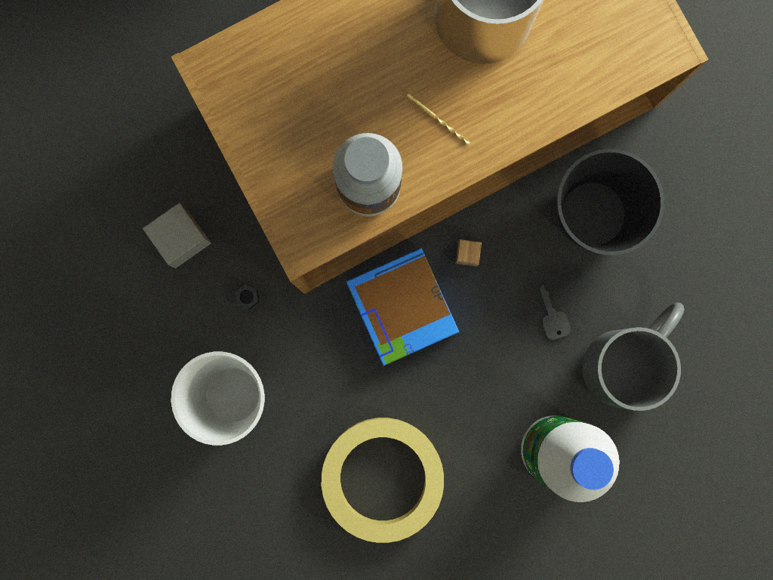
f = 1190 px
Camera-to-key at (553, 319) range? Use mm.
1074 mm
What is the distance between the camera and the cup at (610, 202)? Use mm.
1080 mm
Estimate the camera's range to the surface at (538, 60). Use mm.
921 mm
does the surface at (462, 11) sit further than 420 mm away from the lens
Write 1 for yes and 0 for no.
1
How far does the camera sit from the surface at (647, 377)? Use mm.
1071 mm
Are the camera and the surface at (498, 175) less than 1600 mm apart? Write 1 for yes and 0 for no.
1
